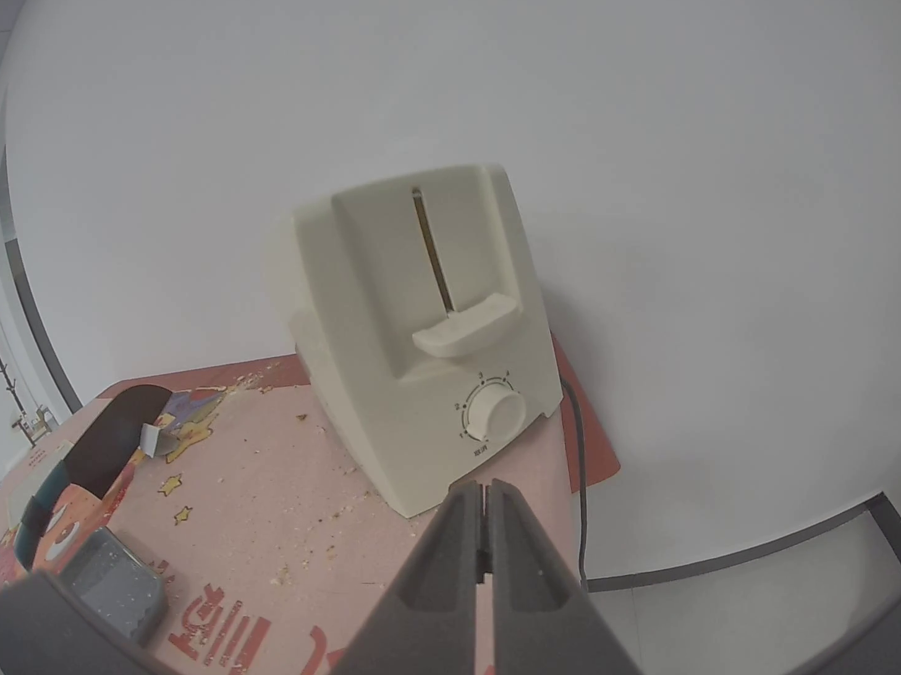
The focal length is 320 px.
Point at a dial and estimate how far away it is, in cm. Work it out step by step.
Pixel: (495, 416)
Edges: (494, 379), (494, 442)
Apparent span = 442 − 379 = 63 px
True span ≈ 3.2 cm
Depth = focal length × true span ÷ apparent span = 320 × 3.2 ÷ 63 = 16.3 cm
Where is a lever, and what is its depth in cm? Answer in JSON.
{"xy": [465, 323], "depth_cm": 14.3}
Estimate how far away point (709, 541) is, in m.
0.52
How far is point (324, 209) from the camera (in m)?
0.11
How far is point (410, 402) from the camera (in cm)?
13.8
